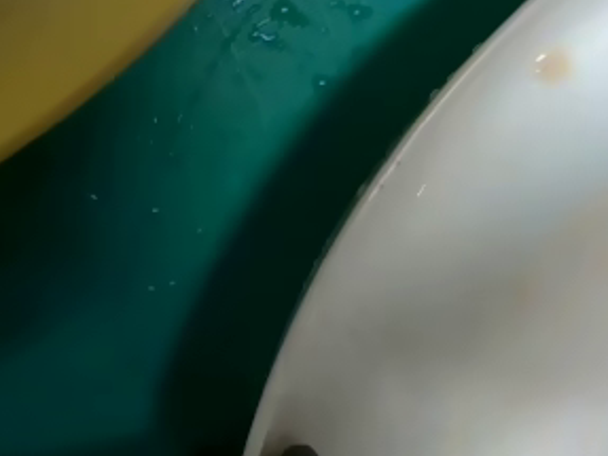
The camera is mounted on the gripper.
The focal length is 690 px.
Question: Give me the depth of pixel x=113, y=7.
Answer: approx. 70 millimetres

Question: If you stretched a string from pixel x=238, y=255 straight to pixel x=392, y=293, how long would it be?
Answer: approx. 21 millimetres

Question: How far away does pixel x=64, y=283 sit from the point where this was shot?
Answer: approx. 85 millimetres

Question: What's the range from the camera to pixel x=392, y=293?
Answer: approx. 93 millimetres

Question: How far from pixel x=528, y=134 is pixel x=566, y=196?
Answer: approx. 11 millimetres

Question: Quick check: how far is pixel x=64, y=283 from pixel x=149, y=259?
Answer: approx. 11 millimetres

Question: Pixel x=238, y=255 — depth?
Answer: approx. 91 millimetres

